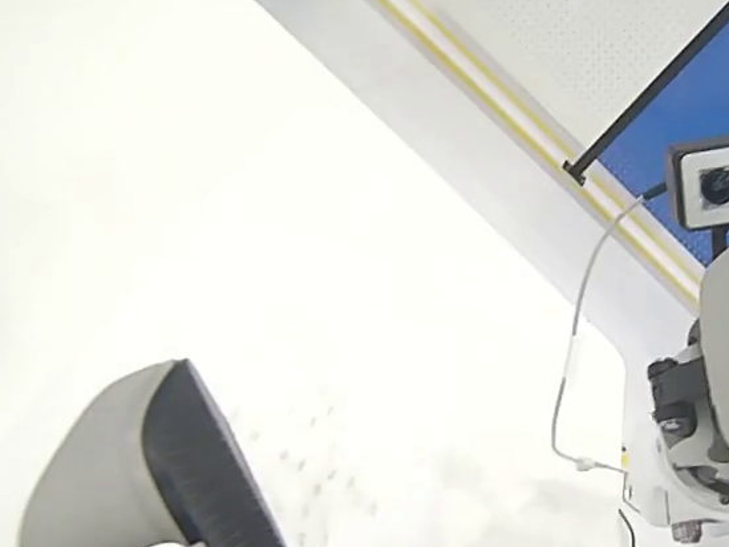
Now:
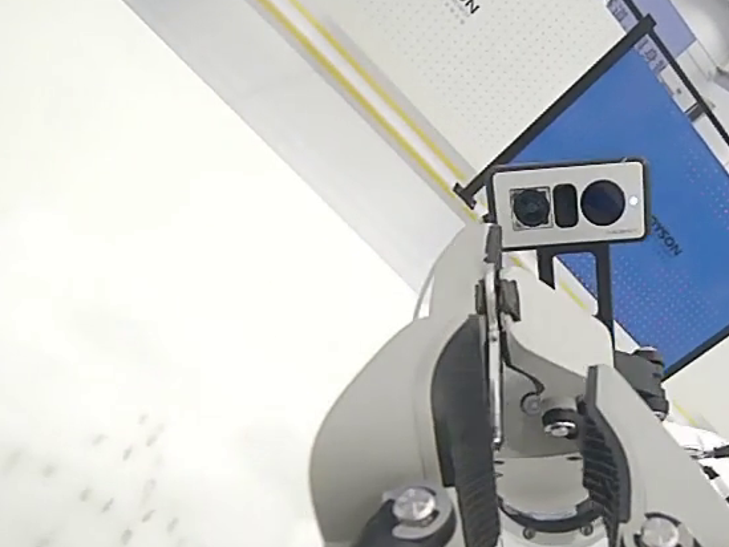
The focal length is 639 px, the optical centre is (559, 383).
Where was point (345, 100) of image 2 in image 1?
[457, 86]
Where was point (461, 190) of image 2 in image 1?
[571, 167]
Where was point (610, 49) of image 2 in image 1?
[720, 10]
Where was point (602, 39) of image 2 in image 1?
[711, 0]
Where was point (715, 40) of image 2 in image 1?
out of view
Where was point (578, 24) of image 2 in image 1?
out of view
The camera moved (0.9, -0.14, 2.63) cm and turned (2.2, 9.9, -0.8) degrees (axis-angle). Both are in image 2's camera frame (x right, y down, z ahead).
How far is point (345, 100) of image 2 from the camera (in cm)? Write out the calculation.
Same point in image 1: (457, 86)
Lens distortion: small
Corrected for the turn = (457, 86) rotated by (-2.2, -9.9, 0.8) degrees = (346, 101)
Disparity in x = 346 - 345 = 1 px, too small to triangulate
Depth by eye: about 273.2 cm
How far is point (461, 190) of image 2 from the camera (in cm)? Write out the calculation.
Same point in image 1: (571, 167)
Lens distortion: small
Corrected for the turn = (571, 167) rotated by (-2.2, -9.9, 0.8) degrees = (463, 191)
Disparity in x = 463 - 461 = 2 px, too small to triangulate
Depth by eye: about 303.5 cm
